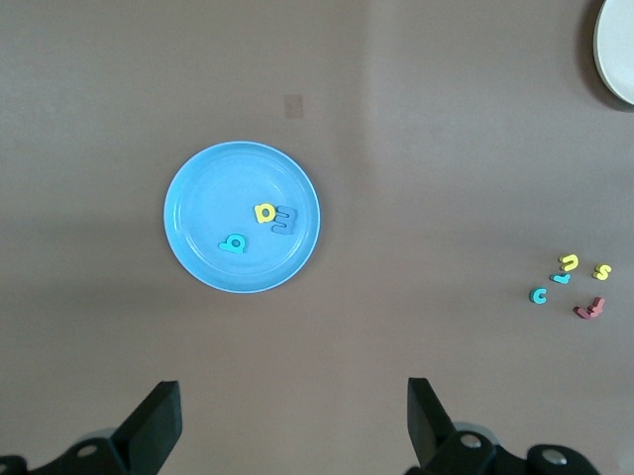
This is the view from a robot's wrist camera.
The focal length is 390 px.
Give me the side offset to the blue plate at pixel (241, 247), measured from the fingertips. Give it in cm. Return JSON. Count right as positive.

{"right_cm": -9.7}

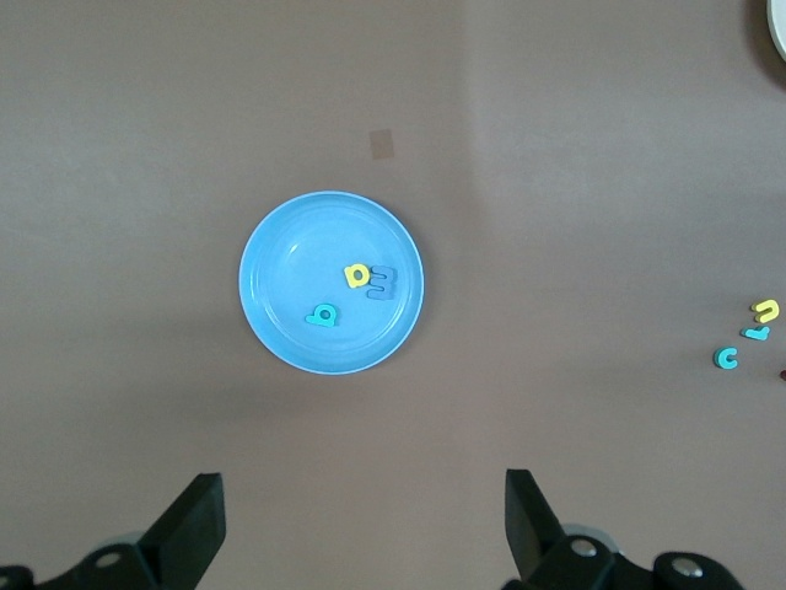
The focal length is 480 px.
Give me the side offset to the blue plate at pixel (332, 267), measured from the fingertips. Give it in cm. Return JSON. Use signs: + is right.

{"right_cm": -6.2}

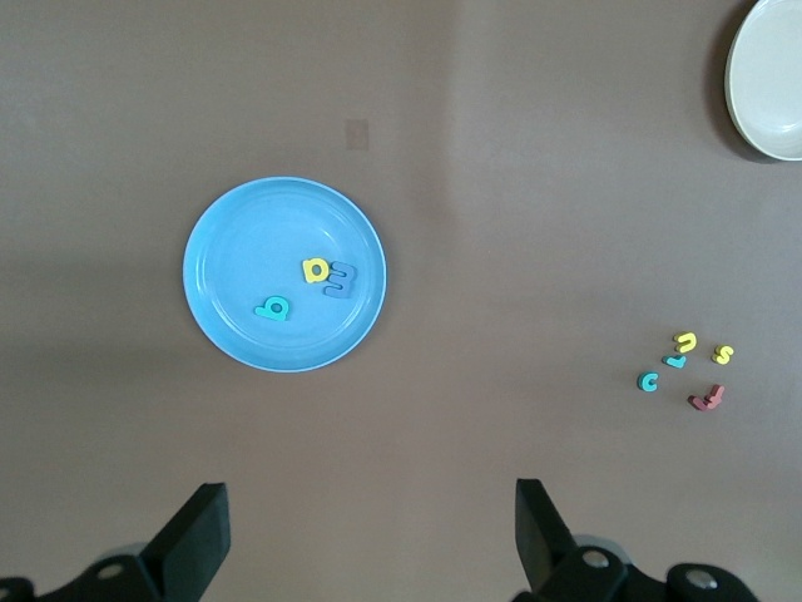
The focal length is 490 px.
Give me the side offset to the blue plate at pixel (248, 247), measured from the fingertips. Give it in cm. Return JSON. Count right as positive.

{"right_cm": -14.9}

